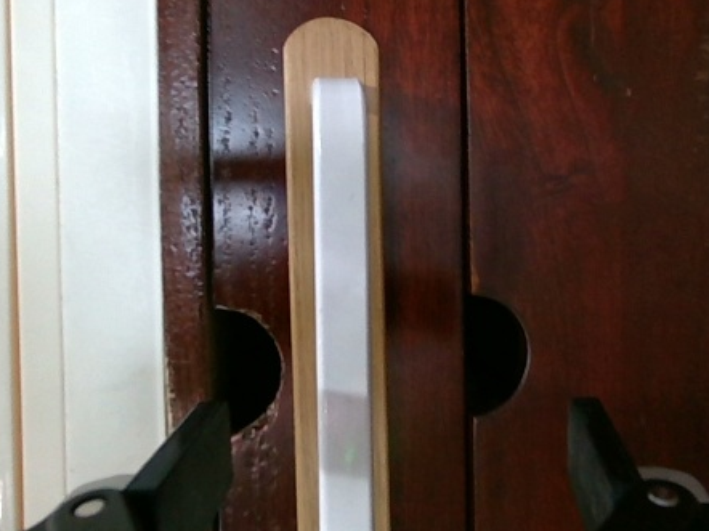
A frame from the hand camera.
Quick one: gripper-relative move to the drawer @ column 421, row 111, all three components? Right 0.7 centimetres, then up 6.8 centimetres, then forward 4.7 centimetres
From the gripper's perspective, how far above or below its aim is the handle @ column 344, row 320? Up 1.6 centimetres
How far away from the fingertips is the pale wood strip @ column 302, row 271? Approx. 4.7 centimetres
Left/right offset of the handle @ column 344, row 320 with respect to the end effector? Left 1.3 centimetres
